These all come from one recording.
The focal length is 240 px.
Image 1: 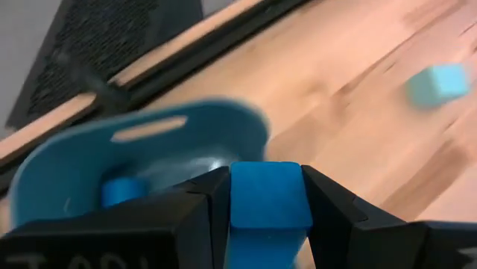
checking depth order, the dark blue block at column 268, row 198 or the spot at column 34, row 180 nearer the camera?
the dark blue block at column 268, row 198

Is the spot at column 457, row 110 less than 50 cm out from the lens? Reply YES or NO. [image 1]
YES

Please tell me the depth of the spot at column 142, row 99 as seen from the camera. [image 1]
21.6 cm

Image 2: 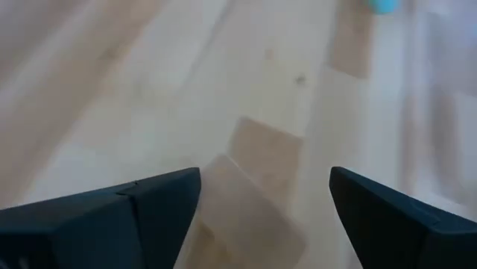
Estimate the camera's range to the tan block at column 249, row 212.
14.1 cm

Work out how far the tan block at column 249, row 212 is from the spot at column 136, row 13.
16.2 cm

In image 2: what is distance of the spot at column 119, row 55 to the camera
16.1 cm

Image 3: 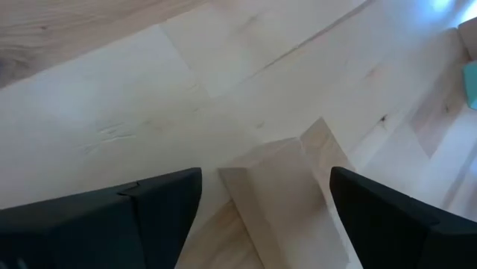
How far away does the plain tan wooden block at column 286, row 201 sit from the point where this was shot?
10.2 cm

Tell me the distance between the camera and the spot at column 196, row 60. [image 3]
11.6 cm

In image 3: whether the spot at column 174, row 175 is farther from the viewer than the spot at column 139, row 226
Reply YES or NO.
YES

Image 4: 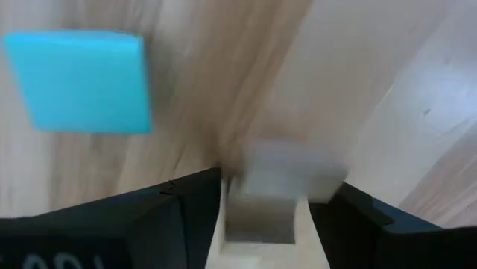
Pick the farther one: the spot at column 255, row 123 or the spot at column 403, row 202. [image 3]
the spot at column 255, row 123

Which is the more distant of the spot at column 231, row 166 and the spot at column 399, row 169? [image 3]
the spot at column 399, row 169

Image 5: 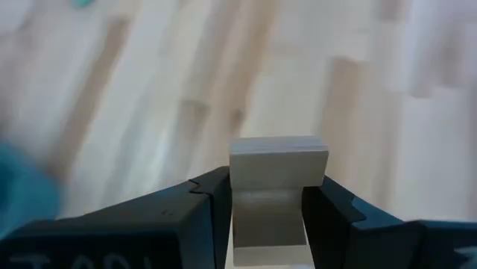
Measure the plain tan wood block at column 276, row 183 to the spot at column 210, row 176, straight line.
2.5 cm

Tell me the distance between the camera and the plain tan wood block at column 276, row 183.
8.7 cm

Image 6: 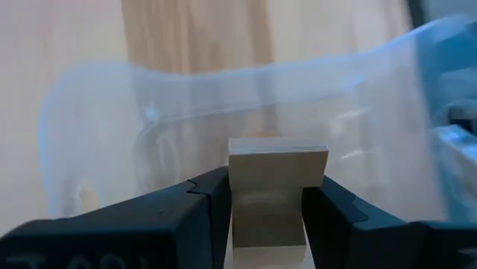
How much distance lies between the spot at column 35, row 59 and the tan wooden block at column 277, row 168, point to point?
17.8 cm

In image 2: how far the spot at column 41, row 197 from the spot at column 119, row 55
9.6 cm

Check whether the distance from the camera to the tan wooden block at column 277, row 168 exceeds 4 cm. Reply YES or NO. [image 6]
YES

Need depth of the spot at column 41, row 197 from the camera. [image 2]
12.1 cm

